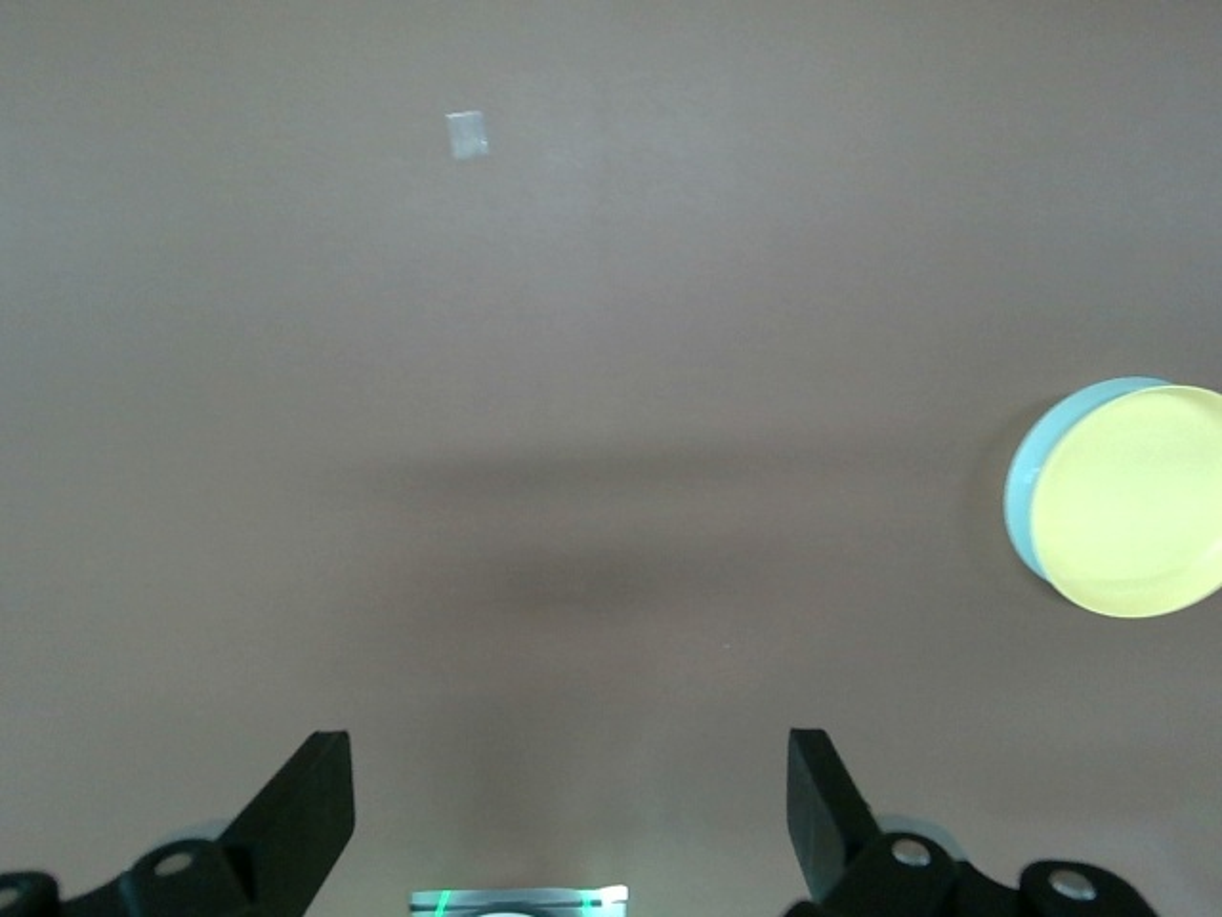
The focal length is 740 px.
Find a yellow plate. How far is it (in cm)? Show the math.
Location: (1127, 501)
Endpoints: (1126, 396), (1126, 616)
Apparent span = 616 − 396 = 220 px
Real span ≈ 17.8 cm
Distance = focal length × real span ÷ apparent span = 740 × 17.8 ÷ 220 = 59.9 cm
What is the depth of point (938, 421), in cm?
57.9
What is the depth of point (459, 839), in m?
0.669
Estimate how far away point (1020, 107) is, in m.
0.521
